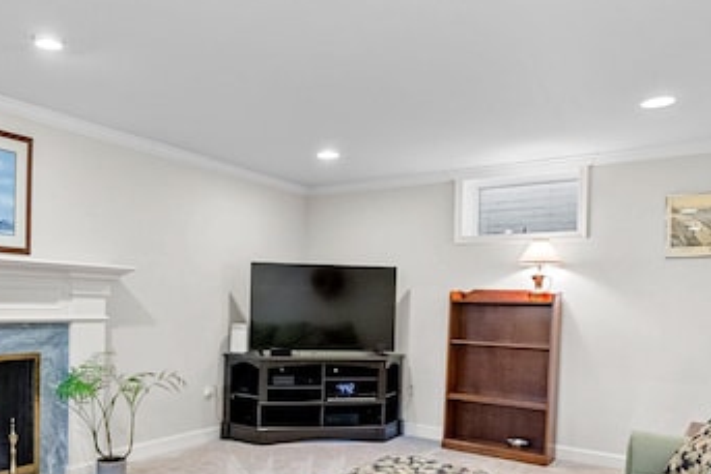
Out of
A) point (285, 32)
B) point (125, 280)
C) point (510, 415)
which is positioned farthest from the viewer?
point (510, 415)

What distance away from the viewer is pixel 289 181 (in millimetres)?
5835

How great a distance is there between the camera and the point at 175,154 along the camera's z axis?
4596 mm

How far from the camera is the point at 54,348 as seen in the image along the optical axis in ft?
11.7

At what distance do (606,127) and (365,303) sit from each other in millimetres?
2273

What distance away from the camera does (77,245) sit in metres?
3.82

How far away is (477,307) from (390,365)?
0.90 meters

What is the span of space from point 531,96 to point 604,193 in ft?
5.44

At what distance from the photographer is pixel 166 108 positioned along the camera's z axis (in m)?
3.65

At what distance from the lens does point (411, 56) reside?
9.91 ft

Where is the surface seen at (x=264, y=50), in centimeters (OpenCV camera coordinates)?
(-44, -85, 288)

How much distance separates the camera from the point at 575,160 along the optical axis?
16.5ft

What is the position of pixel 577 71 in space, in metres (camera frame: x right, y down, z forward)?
(1.05, -0.79, 3.27)

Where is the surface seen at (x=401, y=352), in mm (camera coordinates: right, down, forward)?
(399, 1095, 5594)

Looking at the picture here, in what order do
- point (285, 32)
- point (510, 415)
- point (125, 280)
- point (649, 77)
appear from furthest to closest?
point (510, 415) → point (125, 280) → point (649, 77) → point (285, 32)

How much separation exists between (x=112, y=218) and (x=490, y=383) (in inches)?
132

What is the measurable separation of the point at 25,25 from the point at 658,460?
3.35 m

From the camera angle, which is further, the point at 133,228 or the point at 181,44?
the point at 133,228

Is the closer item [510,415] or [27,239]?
[27,239]

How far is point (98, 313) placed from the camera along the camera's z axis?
150 inches

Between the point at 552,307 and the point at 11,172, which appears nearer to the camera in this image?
the point at 11,172

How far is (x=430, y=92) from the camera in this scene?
352 centimetres

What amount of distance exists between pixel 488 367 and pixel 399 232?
1453 mm
